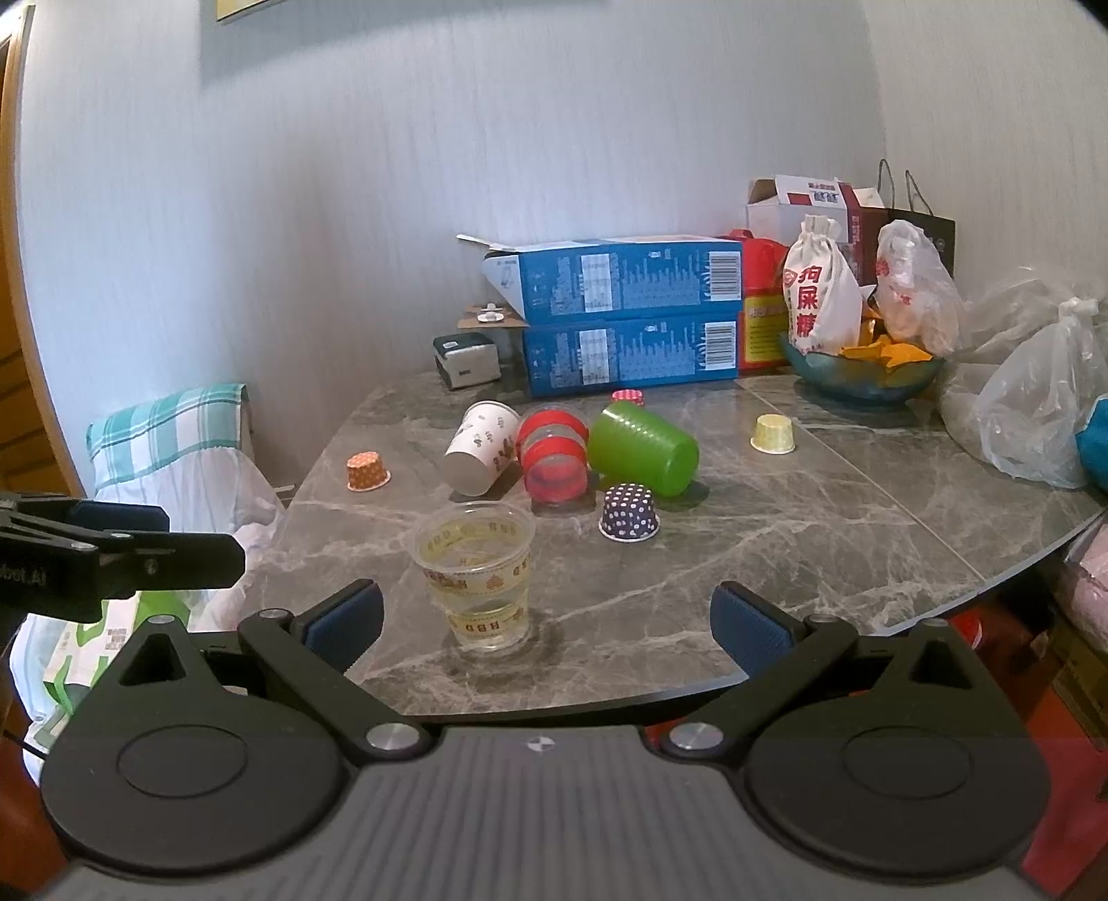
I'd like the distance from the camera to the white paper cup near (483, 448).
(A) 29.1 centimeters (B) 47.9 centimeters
B
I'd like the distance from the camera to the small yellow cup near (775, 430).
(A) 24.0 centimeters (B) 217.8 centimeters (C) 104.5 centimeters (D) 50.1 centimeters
D
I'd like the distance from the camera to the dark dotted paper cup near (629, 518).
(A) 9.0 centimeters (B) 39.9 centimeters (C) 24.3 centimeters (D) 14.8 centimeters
B
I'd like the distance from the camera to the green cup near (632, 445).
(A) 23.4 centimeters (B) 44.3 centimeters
B
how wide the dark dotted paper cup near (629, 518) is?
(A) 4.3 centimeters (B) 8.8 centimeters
A
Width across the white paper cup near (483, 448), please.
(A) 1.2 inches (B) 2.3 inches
B
